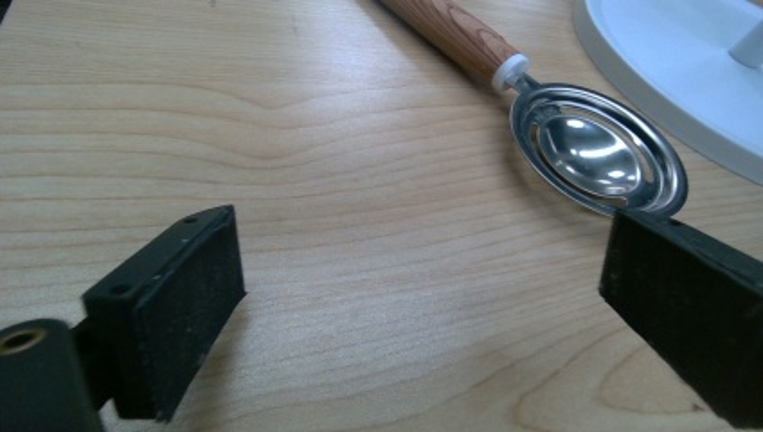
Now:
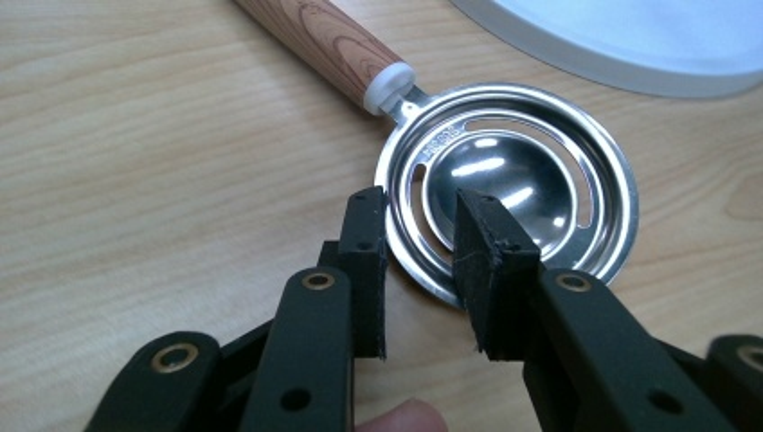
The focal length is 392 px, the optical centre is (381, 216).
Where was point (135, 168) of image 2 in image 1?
[414, 202]
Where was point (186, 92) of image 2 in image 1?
[438, 142]
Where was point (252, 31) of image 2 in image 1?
[476, 97]
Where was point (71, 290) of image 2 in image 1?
[389, 302]
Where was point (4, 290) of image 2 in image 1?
[339, 294]
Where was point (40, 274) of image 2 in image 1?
[363, 284]
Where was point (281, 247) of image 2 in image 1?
[543, 290]
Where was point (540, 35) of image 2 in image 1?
[712, 136]
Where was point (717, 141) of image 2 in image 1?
out of view
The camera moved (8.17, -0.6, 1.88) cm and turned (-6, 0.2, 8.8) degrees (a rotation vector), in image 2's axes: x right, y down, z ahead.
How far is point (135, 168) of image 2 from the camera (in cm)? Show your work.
Same point in image 1: (414, 202)
Lens distortion: small
Corrected for the turn = (414, 202) rotated by (6, -0.2, -8.8) degrees = (407, 156)
Shift in x = 407 - 135 = 272 px
Pixels from centre = 407 - 381 = 26 px
Depth = (focal length * move right - pixels from centre * move ahead) / shift = (392 * 8.17 - 26 * 1.88) / 272 = (3202.64 - 48.88) / 272 = 3153.76 / 272 = 11.6 cm
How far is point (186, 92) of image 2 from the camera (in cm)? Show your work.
Same point in image 1: (438, 142)
Lens distortion: small
Corrected for the turn = (438, 142) rotated by (6, -0.2, -8.8) degrees = (423, 91)
Shift in x = 423 - 186 = 237 px
Pixels from centre = 423 - 381 = 42 px
Depth = (focal length * move right - pixels from centre * move ahead) / shift = (392 * 8.17 - 42 * 1.88) / 237 = (3202.64 - 78.96) / 237 = 3123.68 / 237 = 13.2 cm
